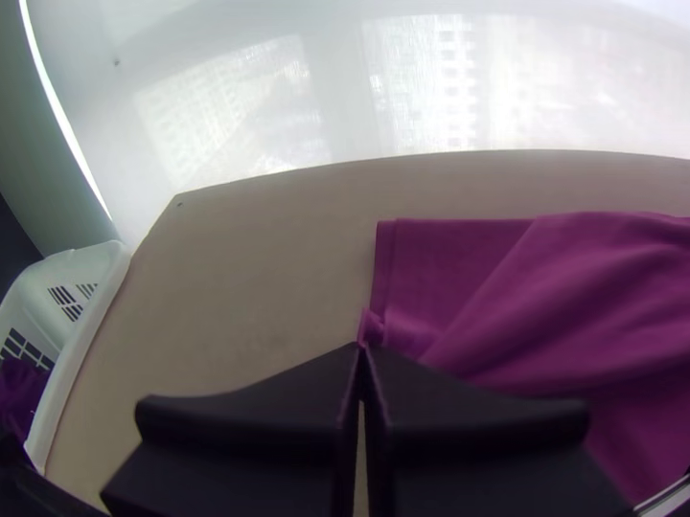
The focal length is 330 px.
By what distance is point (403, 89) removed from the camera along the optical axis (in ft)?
1.399

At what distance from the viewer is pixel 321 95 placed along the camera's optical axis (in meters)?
0.440

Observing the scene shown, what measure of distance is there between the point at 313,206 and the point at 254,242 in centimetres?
5.6

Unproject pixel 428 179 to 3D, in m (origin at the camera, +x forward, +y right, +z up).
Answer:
(0.262, 0.069, 0.066)

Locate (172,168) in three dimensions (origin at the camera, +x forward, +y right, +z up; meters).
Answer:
(0.534, -0.317, 0.165)

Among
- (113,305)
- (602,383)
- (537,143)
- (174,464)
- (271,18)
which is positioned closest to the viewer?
(174,464)

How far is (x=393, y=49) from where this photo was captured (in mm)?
386

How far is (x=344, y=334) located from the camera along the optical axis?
172 millimetres

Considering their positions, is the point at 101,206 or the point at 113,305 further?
the point at 101,206

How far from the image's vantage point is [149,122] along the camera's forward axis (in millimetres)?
466

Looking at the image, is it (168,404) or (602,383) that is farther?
(602,383)

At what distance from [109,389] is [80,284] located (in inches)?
9.76

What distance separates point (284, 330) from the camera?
0.598 ft

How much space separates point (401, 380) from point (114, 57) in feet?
2.052

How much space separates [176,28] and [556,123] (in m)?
0.605

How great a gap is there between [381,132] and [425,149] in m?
0.072

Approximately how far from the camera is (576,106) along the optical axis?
0.390 m

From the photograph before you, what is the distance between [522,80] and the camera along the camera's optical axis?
1.271 ft

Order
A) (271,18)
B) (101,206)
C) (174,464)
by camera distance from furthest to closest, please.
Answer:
(101,206), (271,18), (174,464)

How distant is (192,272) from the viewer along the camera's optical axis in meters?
0.240

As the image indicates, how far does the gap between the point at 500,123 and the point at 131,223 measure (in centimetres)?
76.3

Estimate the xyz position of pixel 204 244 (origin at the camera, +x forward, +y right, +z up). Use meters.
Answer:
(0.262, -0.119, 0.012)
